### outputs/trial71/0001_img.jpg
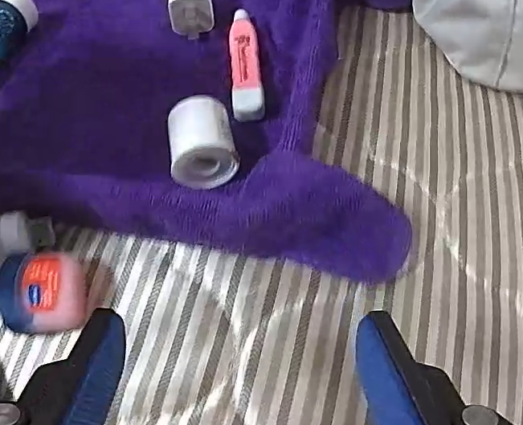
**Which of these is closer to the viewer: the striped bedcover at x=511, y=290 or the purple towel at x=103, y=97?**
the striped bedcover

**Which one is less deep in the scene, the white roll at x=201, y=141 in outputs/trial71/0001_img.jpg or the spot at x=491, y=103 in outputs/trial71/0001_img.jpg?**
the white roll at x=201, y=141 in outputs/trial71/0001_img.jpg

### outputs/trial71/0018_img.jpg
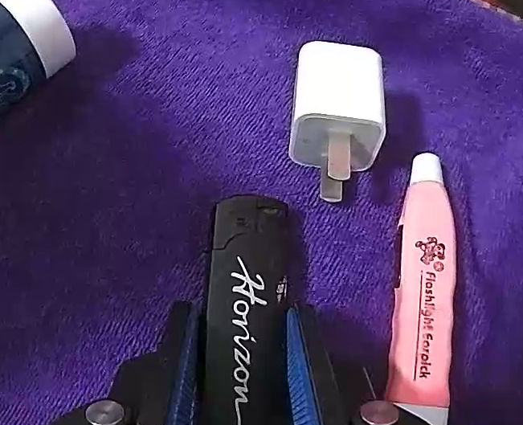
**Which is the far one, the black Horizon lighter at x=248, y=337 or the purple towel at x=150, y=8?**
the purple towel

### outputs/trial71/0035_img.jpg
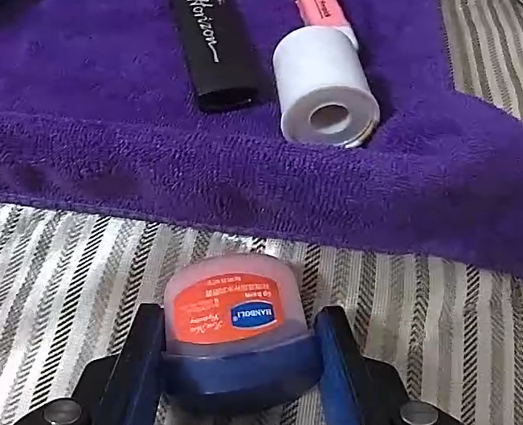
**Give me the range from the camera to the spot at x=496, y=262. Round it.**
5 inches

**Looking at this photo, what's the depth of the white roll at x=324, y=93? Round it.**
5 inches

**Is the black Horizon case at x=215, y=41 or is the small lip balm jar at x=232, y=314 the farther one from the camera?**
the black Horizon case

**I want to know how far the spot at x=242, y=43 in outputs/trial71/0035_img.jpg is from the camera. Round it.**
7 inches

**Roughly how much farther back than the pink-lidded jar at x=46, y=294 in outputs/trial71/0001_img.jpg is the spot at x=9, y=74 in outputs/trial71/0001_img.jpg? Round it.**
4 inches

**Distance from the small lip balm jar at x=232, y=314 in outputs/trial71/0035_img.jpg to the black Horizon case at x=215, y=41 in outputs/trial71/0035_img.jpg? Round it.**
4 inches

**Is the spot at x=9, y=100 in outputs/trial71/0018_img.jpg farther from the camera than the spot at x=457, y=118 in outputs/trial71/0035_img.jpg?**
yes

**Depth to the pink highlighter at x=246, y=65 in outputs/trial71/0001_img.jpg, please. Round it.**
10 inches

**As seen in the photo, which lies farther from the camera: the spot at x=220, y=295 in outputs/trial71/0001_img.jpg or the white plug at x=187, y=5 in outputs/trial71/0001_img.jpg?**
the white plug at x=187, y=5 in outputs/trial71/0001_img.jpg

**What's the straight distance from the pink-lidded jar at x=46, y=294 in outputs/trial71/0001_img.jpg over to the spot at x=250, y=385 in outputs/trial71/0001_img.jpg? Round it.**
3 inches

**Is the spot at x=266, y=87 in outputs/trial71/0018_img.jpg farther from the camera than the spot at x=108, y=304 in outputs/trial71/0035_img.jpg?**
yes

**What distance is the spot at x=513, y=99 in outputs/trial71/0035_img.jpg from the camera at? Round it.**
7 inches

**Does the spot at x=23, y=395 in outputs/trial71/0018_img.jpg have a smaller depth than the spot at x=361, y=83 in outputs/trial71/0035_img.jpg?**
yes

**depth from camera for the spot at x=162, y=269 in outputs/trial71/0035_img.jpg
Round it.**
5 inches

